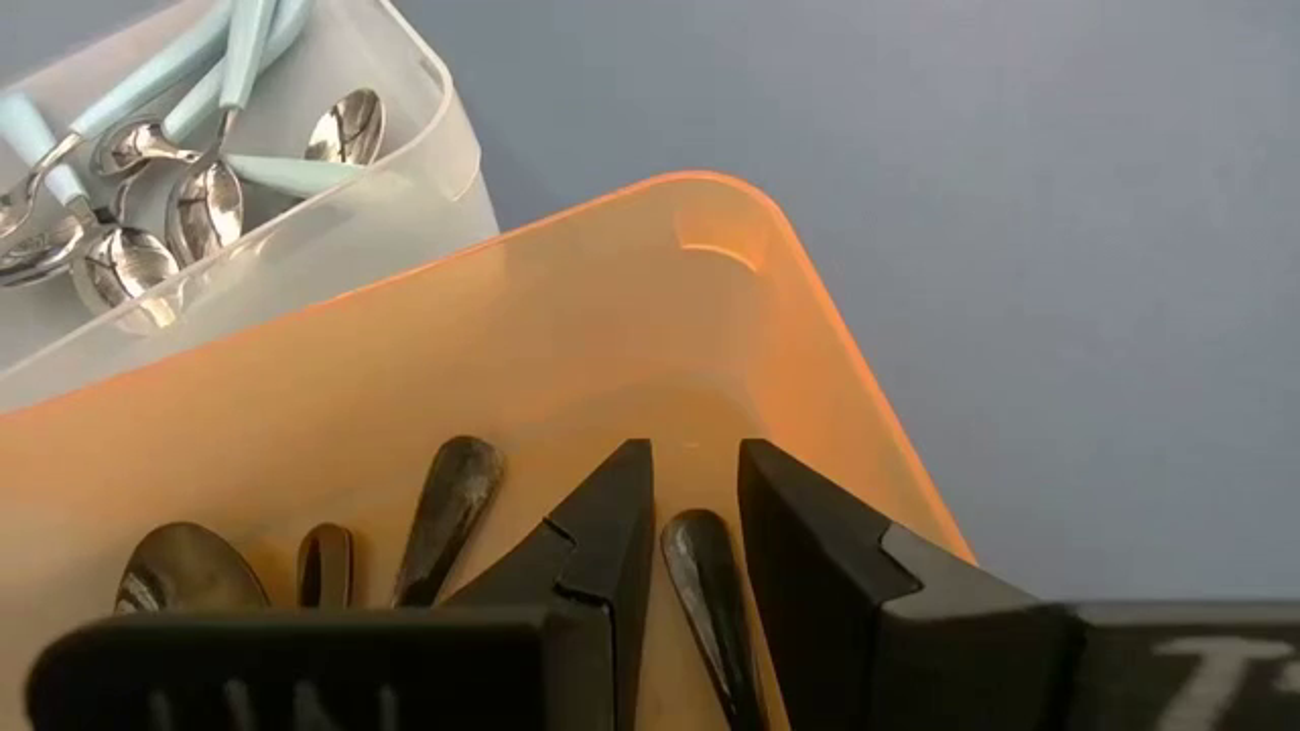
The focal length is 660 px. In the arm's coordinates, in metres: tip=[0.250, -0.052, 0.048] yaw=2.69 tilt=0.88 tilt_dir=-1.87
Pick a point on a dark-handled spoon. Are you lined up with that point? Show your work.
Dark-handled spoon: at (693, 539)
Where the gripper would land if lowered vertically: (730, 536)
Gap right in the image: about -0.009 m
Gap up in the image: about -0.001 m
Image right, in the arm's axes = (cos(yaw), sin(yaw)) = (cos(2.69), sin(2.69)) = (-0.900, 0.436)
Image up, in the arm's axes = (-sin(yaw), cos(yaw)) = (-0.436, -0.900)
Move = gap right * image right + gap up * image up = -0.009 * (-0.900, 0.436) + (-0.001) * (-0.436, -0.900) = (0.009, -0.003) m
New position = tip + move = (0.250, -0.052) + (0.009, -0.003) = (0.259, -0.055) m
Length of the move = sqrt(0.009^2 + (-0.003)^2) = 0.009 m
Lined up (within 0.02 m)? 0.009 < 0.02, so yes
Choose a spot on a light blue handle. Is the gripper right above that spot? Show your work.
Light blue handle: at (191, 51)
Where the gripper would land if lowered vertically: (730, 536)
Gap right in the image: about -0.208 m
Gap up in the image: about 0.204 m
Image right, in the arm's axes = (cos(yaw), sin(yaw)) = (cos(2.69), sin(2.69)) = (-0.900, 0.436)
Image up, in the arm's axes = (-sin(yaw), cos(yaw)) = (-0.436, -0.900)
Move = gap right * image right + gap up * image up = -0.208 * (-0.900, 0.436) + 0.204 * (-0.436, -0.900) = (0.098, -0.274) m
New position = tip + move = (0.250, -0.052) + (0.098, -0.274) = (0.348, -0.326) m
Length of the move = sqrt(0.098^2 + (-0.274)^2) = 0.291 m
Lined up (within 0.02 m)? 0.291 >= 0.02, so no
